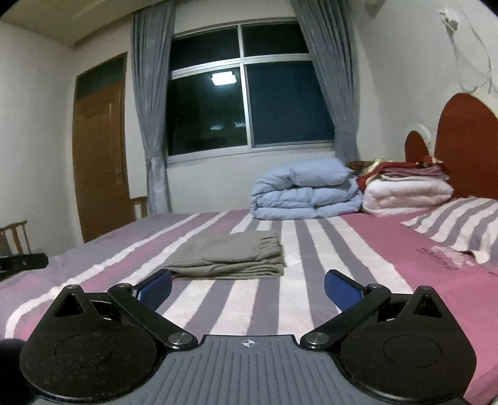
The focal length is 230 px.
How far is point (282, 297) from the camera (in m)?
0.415
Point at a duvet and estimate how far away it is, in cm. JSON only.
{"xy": [305, 190], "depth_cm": 108.6}
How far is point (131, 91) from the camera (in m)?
1.938
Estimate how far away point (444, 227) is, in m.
0.568
